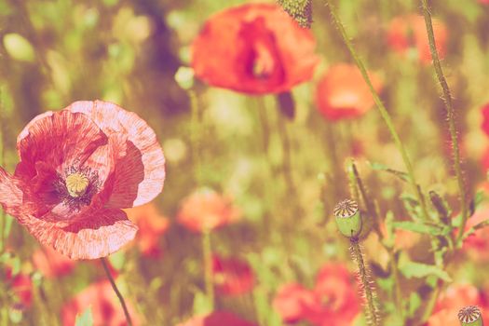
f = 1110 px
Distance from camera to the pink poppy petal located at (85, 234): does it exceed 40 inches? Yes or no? No.
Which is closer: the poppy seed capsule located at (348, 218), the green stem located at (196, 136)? The poppy seed capsule.
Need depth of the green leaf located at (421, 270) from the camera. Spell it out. Twenty inches.
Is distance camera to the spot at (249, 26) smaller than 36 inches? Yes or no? Yes.
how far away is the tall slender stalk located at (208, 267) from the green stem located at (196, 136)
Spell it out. Three inches.
